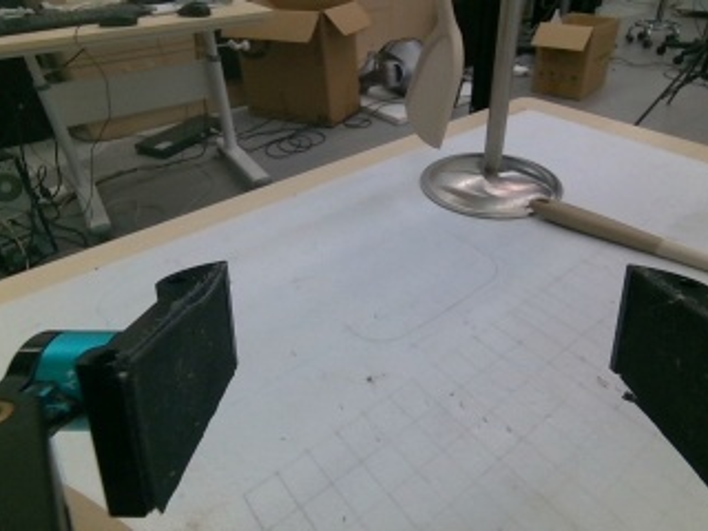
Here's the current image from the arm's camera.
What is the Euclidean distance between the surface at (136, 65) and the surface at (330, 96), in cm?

84.0 centimeters

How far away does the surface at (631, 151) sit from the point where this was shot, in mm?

560 millimeters

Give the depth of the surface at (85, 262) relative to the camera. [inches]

17.0 inches

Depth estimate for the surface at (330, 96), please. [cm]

227.5 centimeters

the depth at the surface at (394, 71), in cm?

249.7 centimeters

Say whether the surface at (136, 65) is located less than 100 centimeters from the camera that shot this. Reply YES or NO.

NO

